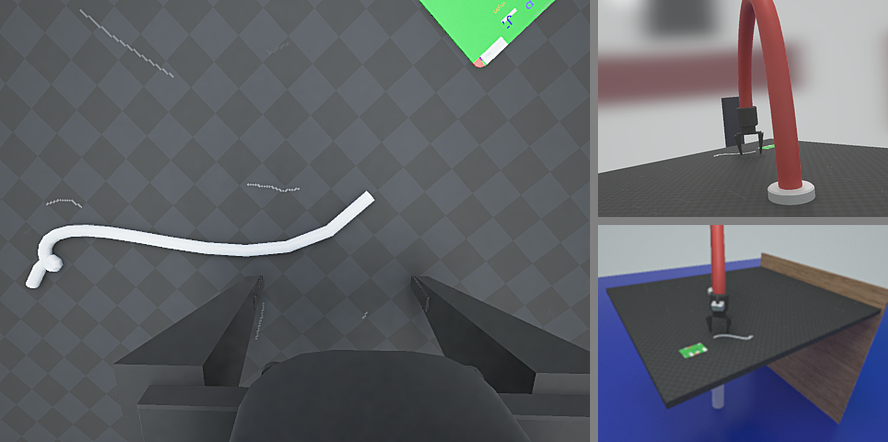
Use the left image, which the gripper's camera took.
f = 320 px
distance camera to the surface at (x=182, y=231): 14 cm
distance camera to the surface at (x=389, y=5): 12 cm
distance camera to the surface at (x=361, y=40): 12 cm
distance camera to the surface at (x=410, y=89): 12 cm
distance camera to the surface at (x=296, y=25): 12 cm
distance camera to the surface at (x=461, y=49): 12 cm
